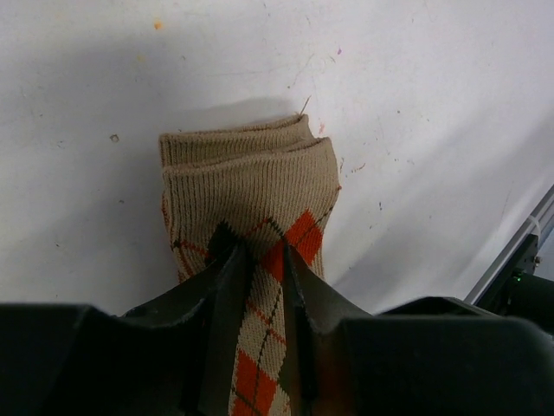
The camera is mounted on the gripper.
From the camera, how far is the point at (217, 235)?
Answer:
Approximately 5.3 inches.
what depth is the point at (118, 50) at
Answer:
Approximately 4.5 inches.
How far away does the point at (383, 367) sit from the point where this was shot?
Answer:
Approximately 1.5 inches.
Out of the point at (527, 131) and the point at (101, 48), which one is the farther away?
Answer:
The point at (527, 131).
